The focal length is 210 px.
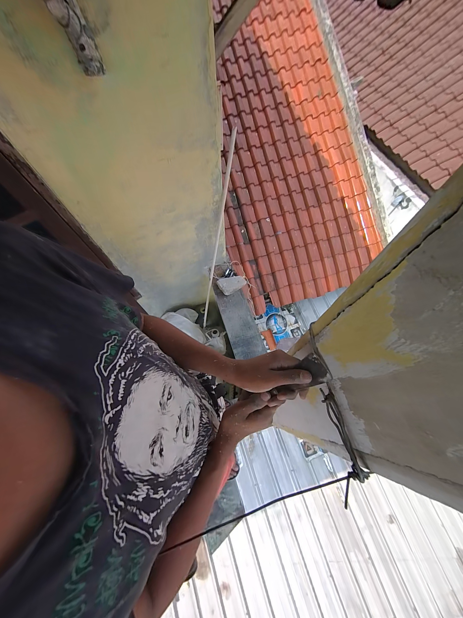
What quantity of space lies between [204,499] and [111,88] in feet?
3.915

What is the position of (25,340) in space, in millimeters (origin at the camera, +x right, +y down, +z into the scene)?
(-157, 24, 157)

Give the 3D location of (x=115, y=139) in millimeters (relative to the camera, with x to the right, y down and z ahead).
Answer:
(-483, -704, 854)

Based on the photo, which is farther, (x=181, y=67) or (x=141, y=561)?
(x=181, y=67)

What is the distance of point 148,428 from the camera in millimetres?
230

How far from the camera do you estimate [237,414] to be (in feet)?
1.179

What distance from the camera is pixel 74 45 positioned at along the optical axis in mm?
593

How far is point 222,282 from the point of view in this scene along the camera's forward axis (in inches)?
63.80

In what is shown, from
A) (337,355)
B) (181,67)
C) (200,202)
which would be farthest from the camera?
(200,202)

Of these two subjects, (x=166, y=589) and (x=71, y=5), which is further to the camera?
(x=71, y=5)

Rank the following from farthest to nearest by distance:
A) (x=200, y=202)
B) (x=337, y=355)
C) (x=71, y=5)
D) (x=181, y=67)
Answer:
(x=200, y=202) > (x=181, y=67) > (x=71, y=5) > (x=337, y=355)

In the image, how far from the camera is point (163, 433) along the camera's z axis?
0.827 feet

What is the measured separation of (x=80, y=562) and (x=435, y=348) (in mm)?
297

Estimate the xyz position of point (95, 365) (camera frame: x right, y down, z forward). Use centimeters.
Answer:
(-12.8, 5.3, 19.4)

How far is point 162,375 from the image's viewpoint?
265mm

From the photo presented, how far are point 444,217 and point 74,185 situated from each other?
1.258 metres

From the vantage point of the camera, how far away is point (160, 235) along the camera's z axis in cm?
129.6

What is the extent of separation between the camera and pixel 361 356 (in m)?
0.223

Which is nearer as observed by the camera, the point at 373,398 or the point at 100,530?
the point at 100,530

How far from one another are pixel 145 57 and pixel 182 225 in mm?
663

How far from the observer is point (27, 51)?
60.8cm

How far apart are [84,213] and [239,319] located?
112.3 centimetres

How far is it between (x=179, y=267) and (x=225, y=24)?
1221mm
